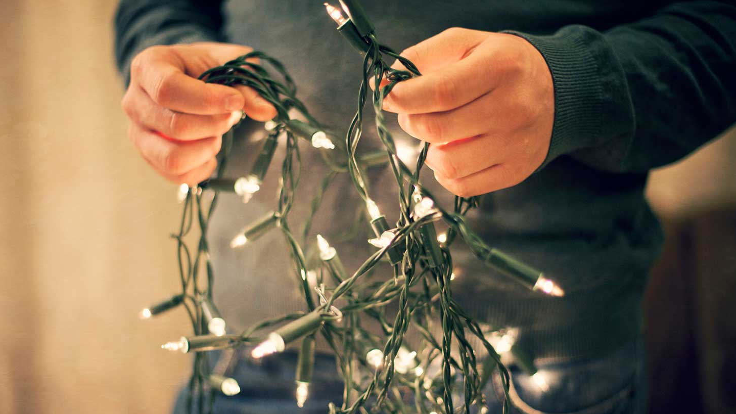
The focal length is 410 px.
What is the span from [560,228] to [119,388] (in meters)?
1.01

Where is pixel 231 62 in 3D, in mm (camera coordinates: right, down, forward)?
(-129, -137, 383)

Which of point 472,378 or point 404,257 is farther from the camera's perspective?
point 472,378

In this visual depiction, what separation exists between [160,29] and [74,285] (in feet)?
2.21

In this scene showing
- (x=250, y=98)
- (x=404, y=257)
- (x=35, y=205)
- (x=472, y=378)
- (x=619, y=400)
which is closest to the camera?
(x=404, y=257)

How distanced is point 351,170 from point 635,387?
1.74 ft

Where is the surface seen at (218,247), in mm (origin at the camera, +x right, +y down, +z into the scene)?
(-225, 61, 608)

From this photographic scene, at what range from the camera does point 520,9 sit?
0.48 meters

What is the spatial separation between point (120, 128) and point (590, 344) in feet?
3.34

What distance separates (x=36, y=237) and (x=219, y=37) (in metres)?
0.66

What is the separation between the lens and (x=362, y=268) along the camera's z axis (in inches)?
11.7

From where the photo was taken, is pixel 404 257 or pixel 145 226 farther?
pixel 145 226

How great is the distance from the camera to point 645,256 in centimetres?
54

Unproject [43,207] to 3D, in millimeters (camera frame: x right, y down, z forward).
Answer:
(-732, 2, 910)

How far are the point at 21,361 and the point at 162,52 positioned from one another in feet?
2.97

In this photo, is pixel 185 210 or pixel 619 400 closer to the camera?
pixel 185 210

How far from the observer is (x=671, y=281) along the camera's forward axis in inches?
36.7

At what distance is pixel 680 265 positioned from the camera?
0.93 meters

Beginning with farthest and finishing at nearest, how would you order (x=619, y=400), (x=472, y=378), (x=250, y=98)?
(x=619, y=400)
(x=472, y=378)
(x=250, y=98)

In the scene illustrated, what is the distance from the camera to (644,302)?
3.14 feet

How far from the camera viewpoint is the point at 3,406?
0.86 m

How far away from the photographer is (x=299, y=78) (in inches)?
20.2

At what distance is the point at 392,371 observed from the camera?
312mm
